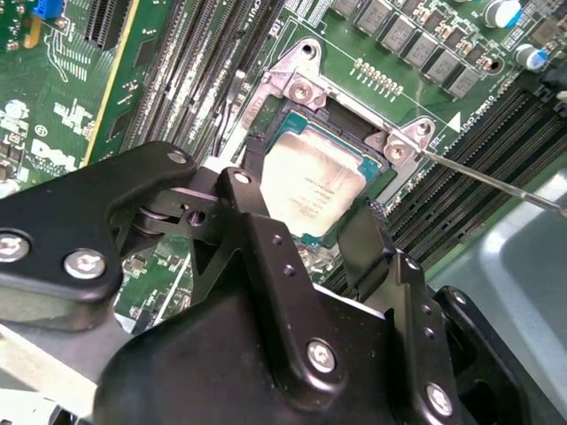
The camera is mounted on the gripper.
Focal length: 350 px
Work out how far the cpu @ (x=311, y=182) is from the camera's viewpoint. Measure in centimeters.
Answer:
15.0 cm.
Say the depth of the socket @ (x=301, y=88). Measure in centimeters.
Answer:
Approximately 13.0 cm.
Tell me the distance between the cpu @ (x=311, y=182) and pixel (x=275, y=118). Measure in centimeters.
Answer:
That's roughly 3.0 cm.
